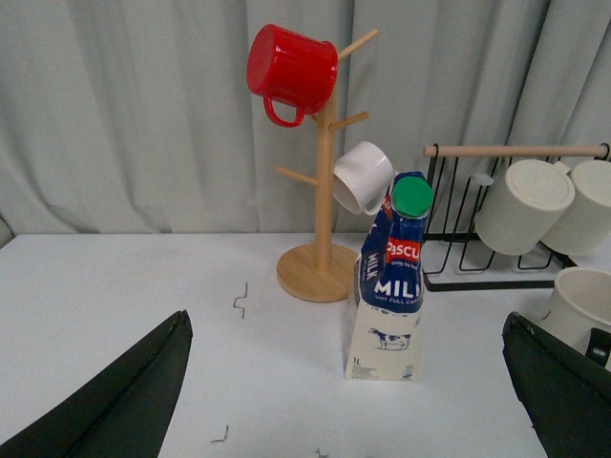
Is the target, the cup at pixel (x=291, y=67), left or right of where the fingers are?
Left
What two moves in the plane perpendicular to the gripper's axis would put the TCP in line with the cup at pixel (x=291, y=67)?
2.1 cm to the left, 2.8 cm up
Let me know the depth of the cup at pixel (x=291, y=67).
35.5 cm
